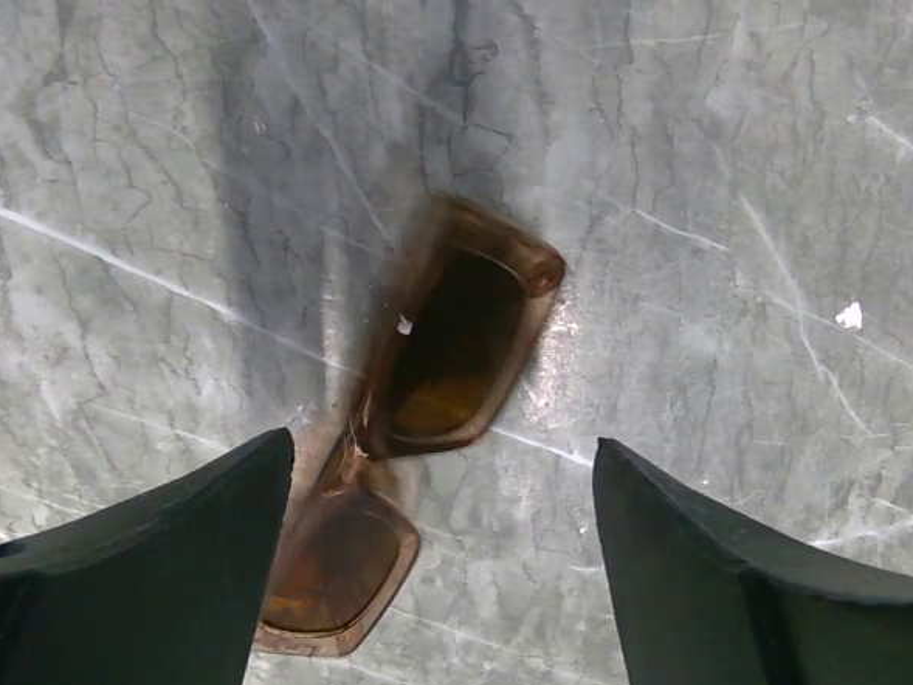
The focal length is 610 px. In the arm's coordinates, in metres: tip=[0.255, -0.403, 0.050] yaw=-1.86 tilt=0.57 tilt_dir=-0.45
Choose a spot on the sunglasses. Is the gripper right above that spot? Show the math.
Sunglasses: at (439, 374)
Going straight down, the gripper lands at: (435, 397)
Error right in the picture ≈ 0.001 m
Error up in the picture ≈ 0.008 m
Picture right, in the arm's axes = (cos(yaw), sin(yaw)) = (cos(-1.86), sin(-1.86)) = (-0.285, -0.958)
Picture up, in the arm's axes = (-sin(yaw), cos(yaw)) = (0.958, -0.285)
Move = error right · picture right + error up · picture up = 0.001 · (-0.285, -0.958) + 0.008 · (0.958, -0.285) = (0.007, -0.003) m
Target = tip + move = (0.255, -0.403) + (0.007, -0.003) = (0.262, -0.406) m
Distance to move = √(0.007² + (-0.003)²) = 0.008 m
Lined up (within 0.02 m)? 0.008 < 0.02, so yes
